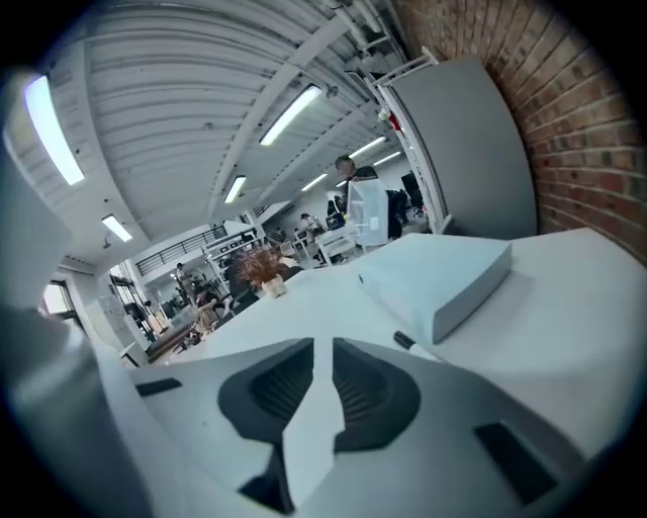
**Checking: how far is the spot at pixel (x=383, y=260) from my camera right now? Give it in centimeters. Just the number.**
36.0

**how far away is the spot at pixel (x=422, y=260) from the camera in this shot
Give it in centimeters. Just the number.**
27.8

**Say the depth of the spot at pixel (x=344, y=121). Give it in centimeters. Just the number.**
268.2

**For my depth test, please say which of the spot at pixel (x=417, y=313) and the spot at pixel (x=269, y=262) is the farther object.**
spot at pixel (x=269, y=262)

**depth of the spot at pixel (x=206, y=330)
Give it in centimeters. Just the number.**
248.9

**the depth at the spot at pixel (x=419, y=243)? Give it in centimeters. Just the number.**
36.6

